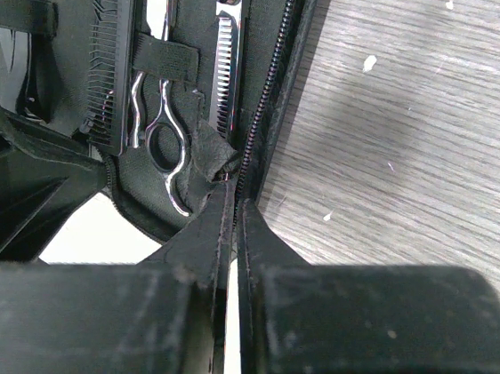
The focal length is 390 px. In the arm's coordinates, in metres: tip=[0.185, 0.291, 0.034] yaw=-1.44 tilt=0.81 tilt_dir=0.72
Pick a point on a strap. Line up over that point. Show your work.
Strap: pixel (12, 11)
Spot straight below the gripper: (263, 190)
Gap right in the image ≈ -0.120 m
Gap up in the image ≈ 0.077 m
Image right, in the arm's axes = (cos(yaw), sin(yaw)) = (cos(-1.44), sin(-1.44)) = (0.130, -0.991)
Image up, in the arm's axes = (-sin(yaw), cos(yaw)) = (0.991, 0.130)
Move = gap right · image right + gap up · image up = -0.120 · (0.130, -0.991) + 0.077 · (0.991, 0.130) = (0.061, 0.129) m
Goal = tip + move = (0.185, 0.291) + (0.061, 0.129) = (0.246, 0.420) m
Distance to move = √(0.061² + 0.129²) = 0.143 m
Lined up to begin with (within 0.02 m)? 0.143 ≥ 0.02, so no
